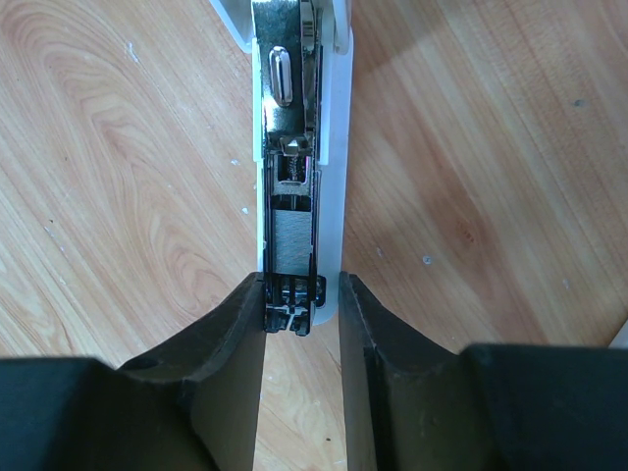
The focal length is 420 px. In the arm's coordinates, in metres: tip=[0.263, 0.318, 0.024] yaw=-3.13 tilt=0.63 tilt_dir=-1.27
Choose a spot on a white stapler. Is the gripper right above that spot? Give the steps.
White stapler: pixel (291, 31)
Spot straight below the gripper: (284, 284)
Gap right in the image ≈ 0.012 m
Gap up in the image ≈ 0.076 m
Image right, in the arm's axes = (cos(yaw), sin(yaw)) = (cos(-3.13), sin(-3.13)) = (-1.000, -0.012)
Image up, in the arm's axes = (-sin(yaw), cos(yaw)) = (0.012, -1.000)
Move = gap right * image right + gap up * image up = 0.012 * (-1.000, -0.012) + 0.076 * (0.012, -1.000) = (-0.011, -0.076) m
New position = tip + move = (0.263, 0.318) + (-0.011, -0.076) = (0.252, 0.242) m
Length of the move = sqrt((-0.011)^2 + (-0.076)^2) = 0.077 m
Lined up (within 0.02 m)? 0.077 >= 0.02, so no
